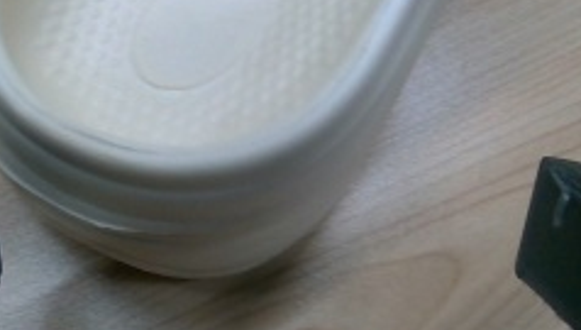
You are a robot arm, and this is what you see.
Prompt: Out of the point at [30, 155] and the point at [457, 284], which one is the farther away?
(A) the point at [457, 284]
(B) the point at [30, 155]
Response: A

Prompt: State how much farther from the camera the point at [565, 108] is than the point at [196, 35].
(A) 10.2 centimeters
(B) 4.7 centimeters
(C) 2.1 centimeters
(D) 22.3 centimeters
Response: B

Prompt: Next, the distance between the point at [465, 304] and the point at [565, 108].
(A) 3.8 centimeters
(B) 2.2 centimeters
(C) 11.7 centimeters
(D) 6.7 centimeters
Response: D

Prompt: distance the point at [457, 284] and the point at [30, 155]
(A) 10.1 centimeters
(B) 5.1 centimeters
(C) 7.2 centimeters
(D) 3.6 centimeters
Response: A

